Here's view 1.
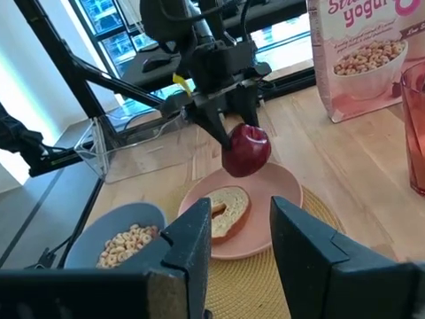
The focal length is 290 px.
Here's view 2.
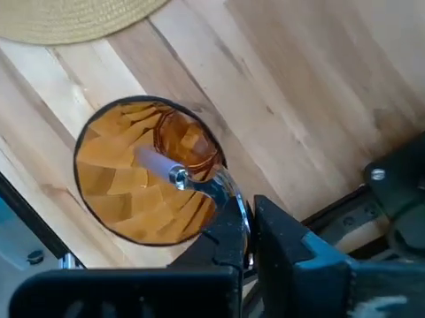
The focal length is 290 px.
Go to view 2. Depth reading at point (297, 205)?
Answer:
27.9 cm
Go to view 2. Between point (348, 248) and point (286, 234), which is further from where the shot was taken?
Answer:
Point (348, 248)
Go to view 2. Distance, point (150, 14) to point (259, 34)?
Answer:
9.5 cm
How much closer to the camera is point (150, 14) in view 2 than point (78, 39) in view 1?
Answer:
310.9 cm
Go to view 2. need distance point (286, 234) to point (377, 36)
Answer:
23.0 cm
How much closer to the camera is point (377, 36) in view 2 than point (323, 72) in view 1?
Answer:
29.0 cm
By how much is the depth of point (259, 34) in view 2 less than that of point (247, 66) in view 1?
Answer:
15.6 cm
